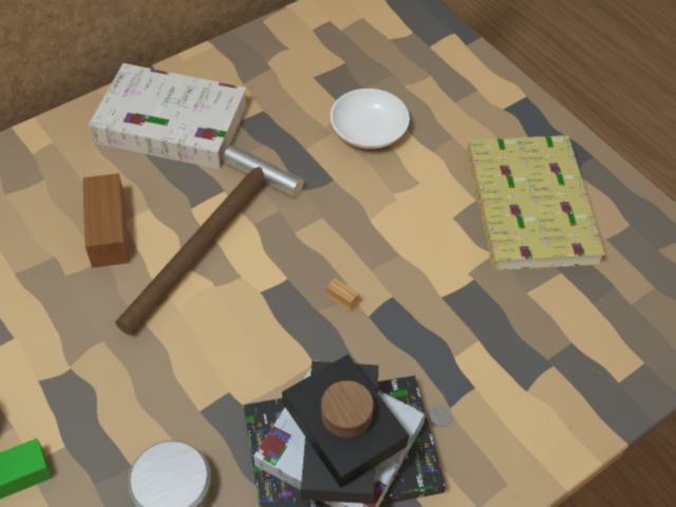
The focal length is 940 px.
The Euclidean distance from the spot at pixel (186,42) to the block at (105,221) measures 40 cm.
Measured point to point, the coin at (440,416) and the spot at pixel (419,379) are 5 cm apart.
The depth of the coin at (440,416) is 105 cm.
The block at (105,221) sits 114 cm from the camera.
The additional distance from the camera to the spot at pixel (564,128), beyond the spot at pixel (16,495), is 33 cm.
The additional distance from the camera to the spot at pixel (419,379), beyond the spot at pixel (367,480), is 15 cm.
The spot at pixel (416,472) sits 99 cm from the camera.
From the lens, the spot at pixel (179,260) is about 113 cm away.
